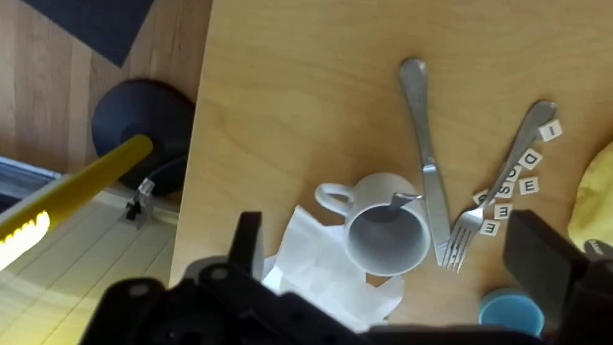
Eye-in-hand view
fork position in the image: x=498, y=179
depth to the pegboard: not in this picture
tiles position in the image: x=528, y=185
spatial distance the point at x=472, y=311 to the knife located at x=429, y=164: 21 cm
